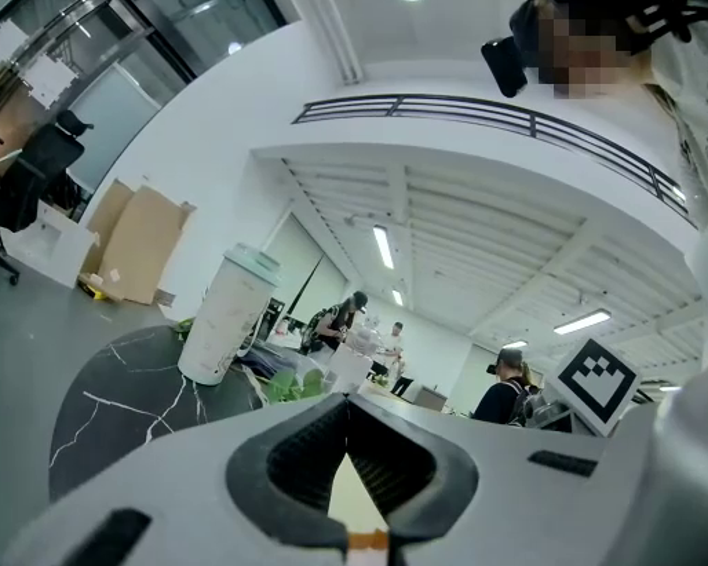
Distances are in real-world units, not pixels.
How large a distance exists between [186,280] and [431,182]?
10.746 feet

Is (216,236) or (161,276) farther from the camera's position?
(216,236)

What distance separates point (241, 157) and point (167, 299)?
2137 millimetres

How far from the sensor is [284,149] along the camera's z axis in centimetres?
228.6

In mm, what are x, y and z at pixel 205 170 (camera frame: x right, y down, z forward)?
(-1807, -1428, 2068)

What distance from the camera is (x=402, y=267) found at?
4.259m

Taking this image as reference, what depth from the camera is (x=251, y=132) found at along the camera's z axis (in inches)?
92.45

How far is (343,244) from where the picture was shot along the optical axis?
190.26 inches

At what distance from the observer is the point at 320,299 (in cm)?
550.6

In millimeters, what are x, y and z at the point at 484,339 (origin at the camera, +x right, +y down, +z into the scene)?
(3537, 1494, 5042)

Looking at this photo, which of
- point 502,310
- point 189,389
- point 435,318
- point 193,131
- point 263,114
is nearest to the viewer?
point 189,389

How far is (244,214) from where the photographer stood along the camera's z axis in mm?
2806

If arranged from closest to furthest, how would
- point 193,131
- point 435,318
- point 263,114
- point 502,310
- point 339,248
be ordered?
point 193,131 < point 263,114 < point 502,310 < point 339,248 < point 435,318

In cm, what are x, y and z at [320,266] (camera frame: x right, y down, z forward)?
(-84.6, -42.1, 517.8)

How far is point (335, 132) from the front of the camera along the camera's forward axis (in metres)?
1.960

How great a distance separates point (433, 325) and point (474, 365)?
161.4cm

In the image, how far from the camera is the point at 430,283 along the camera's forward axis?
4248mm

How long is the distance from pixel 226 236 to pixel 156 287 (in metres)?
1.192

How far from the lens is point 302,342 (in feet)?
7.056

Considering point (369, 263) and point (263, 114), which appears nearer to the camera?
point (263, 114)

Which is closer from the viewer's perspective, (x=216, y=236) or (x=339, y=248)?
(x=216, y=236)

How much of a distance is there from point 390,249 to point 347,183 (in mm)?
1236

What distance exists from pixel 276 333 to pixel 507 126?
15.051ft
